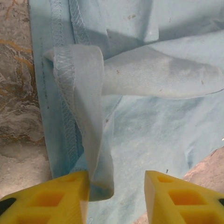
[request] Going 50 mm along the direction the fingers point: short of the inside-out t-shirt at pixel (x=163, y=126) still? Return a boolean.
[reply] true
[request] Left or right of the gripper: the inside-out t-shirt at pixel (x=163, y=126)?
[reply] right
